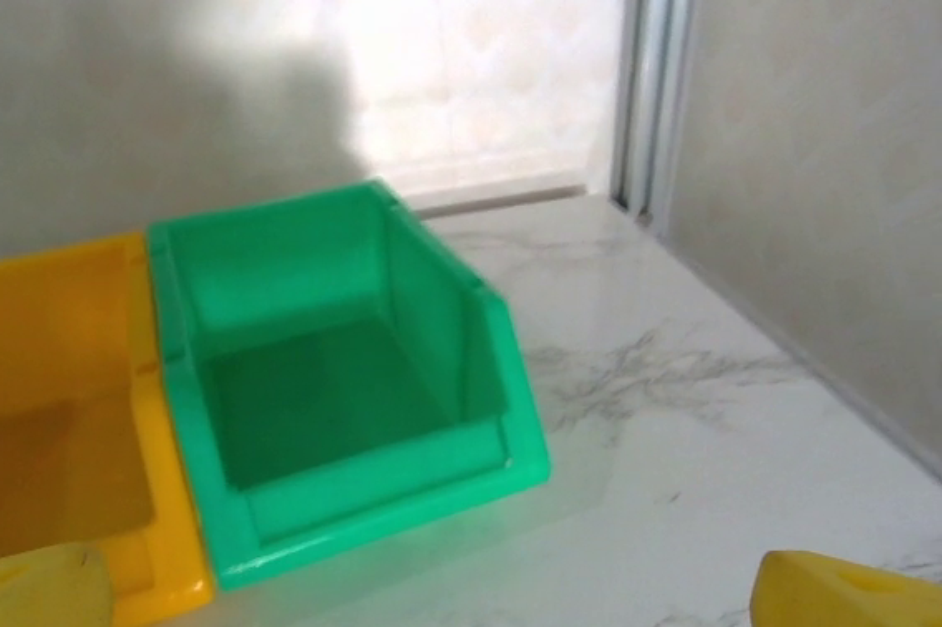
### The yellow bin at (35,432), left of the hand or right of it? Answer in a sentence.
To reach the yellow bin at (35,432), the hand has to go left.

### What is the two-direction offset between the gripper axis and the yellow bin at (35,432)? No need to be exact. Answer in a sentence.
To line the gripper up with the yellow bin at (35,432) in its own frame, it should move 19 cm left and 10 cm down.

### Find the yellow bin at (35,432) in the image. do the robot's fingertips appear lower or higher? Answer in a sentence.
In the image, the robot's fingertips appear lower than the yellow bin at (35,432).

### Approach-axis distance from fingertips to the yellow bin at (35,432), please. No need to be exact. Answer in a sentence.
Depth-wise, along the approach, the yellow bin at (35,432) lies in front of the fingers by 19 cm.

